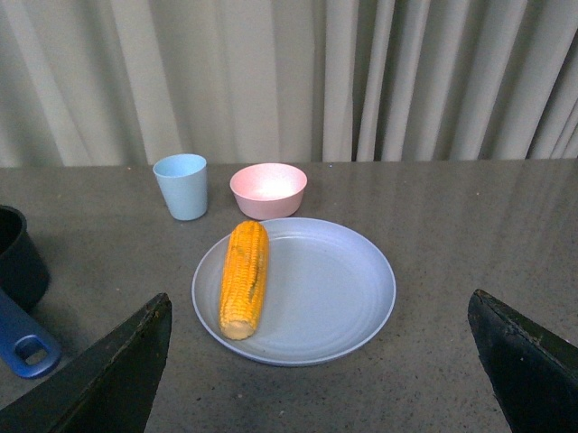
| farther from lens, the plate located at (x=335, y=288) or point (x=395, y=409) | plate located at (x=335, y=288) |
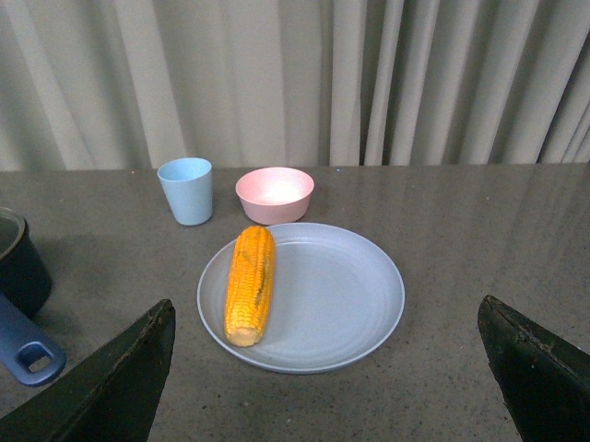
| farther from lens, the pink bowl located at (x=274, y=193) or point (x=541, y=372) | pink bowl located at (x=274, y=193) |
